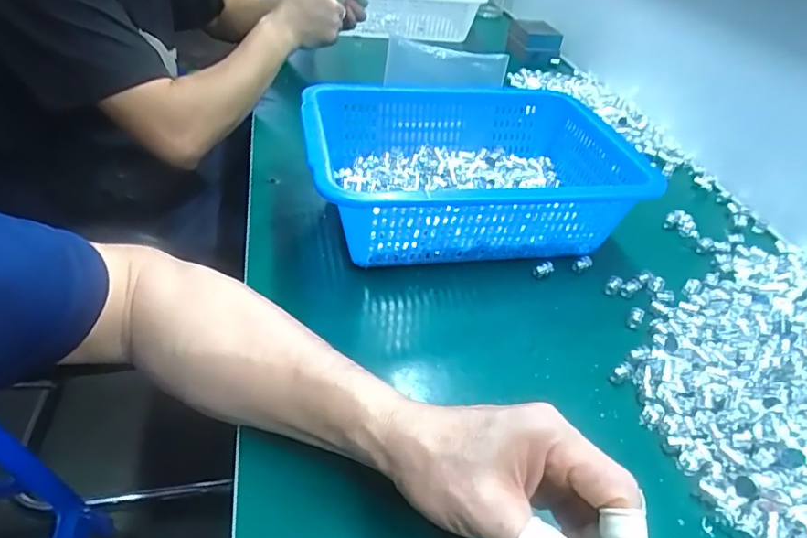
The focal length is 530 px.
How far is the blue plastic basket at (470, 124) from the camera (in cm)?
52.6
